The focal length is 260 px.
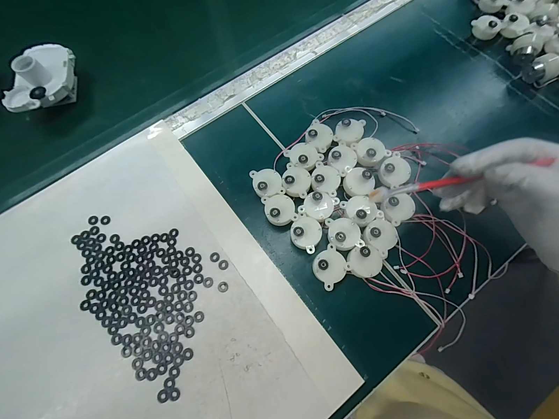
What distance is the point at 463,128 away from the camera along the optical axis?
0.329 m

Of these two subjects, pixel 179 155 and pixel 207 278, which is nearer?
pixel 207 278

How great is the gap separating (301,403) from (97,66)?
0.826 metres

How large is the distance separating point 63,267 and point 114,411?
188 mm

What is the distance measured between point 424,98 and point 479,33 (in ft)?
0.430

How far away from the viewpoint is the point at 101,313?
10.40 inches

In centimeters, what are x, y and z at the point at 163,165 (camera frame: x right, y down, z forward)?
(-14.3, -5.5, 31.7)

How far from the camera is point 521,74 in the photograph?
347 millimetres

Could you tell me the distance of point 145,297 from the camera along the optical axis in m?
0.269

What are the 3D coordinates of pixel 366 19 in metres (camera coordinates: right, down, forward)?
(0.134, -0.292, 0.393)

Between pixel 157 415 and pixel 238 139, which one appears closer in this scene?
pixel 157 415

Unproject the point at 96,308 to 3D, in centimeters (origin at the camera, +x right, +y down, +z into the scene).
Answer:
(-18.9, 10.2, 26.5)

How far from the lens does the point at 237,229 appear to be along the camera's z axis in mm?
292

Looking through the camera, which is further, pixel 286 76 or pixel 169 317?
pixel 286 76

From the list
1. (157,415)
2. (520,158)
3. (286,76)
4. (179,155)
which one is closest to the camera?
(520,158)

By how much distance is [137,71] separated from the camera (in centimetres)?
74.5

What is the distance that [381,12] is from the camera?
1.309ft

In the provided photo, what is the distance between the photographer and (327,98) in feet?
1.146

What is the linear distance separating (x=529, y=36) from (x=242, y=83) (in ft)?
1.258

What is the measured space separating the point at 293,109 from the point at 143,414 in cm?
36.9

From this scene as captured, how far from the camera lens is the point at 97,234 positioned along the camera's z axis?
290mm

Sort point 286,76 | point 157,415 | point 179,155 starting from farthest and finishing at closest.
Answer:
point 286,76
point 179,155
point 157,415
